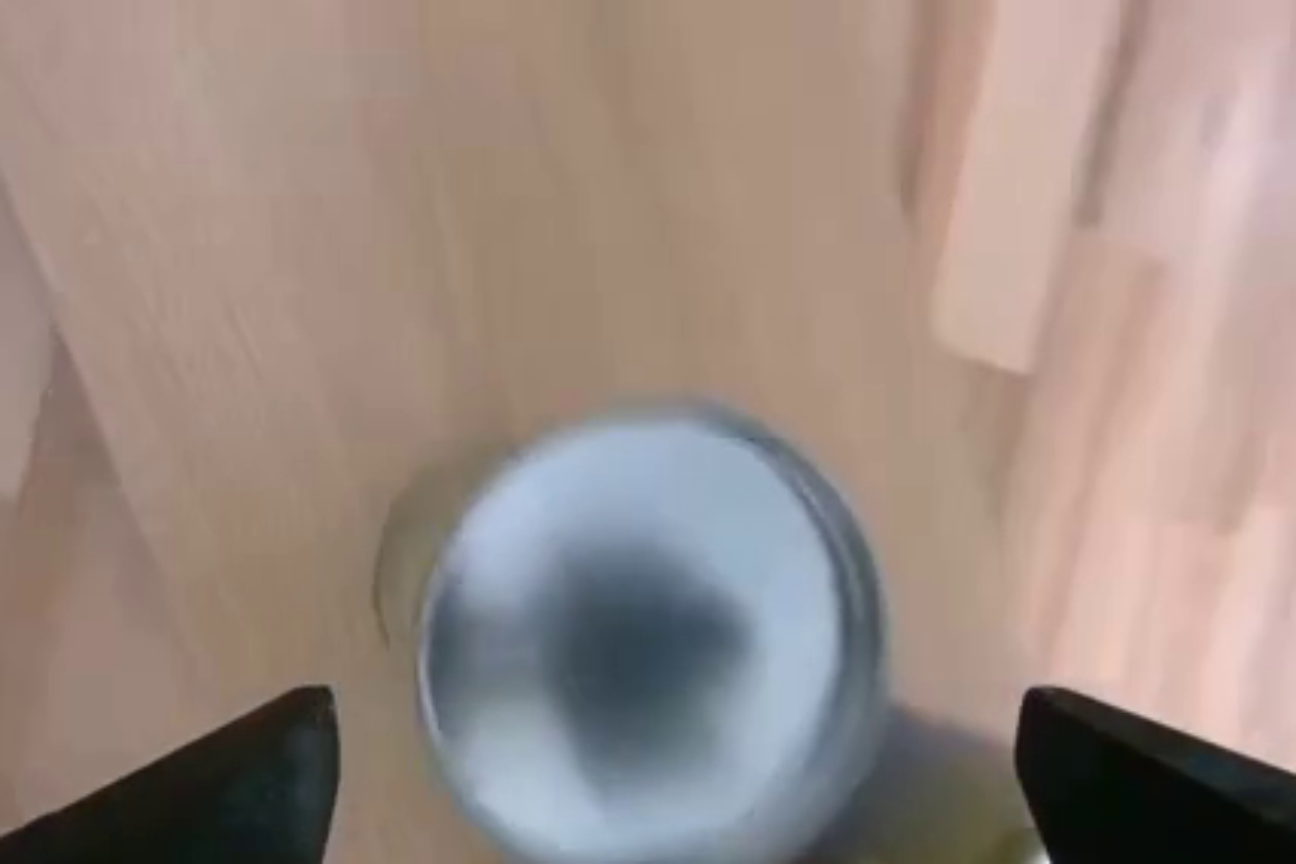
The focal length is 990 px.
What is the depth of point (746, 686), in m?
0.13
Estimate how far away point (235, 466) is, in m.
0.21
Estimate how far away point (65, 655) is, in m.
0.24
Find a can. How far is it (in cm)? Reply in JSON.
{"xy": [646, 628], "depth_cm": 12.8}
